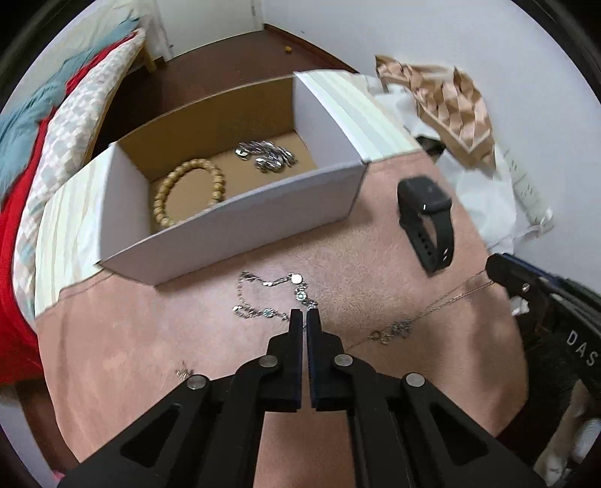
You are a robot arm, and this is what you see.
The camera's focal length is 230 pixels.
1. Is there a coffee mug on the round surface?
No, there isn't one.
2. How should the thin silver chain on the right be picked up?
Pinch it gently and lift it slowly so that it doesn't snag or tangle.
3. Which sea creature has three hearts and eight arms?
An octopus.
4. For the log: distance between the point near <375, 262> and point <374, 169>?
9.3 centimeters
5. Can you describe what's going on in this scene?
A black two-fingered gripper reaches over a pinkish-brown surface where jewelry and a black watch are laid out. An open box holding a few pieces of jewelry sits toward the back. A bed with colorful bedding is on the left, and a patterned bag stands near the white wall on the right.
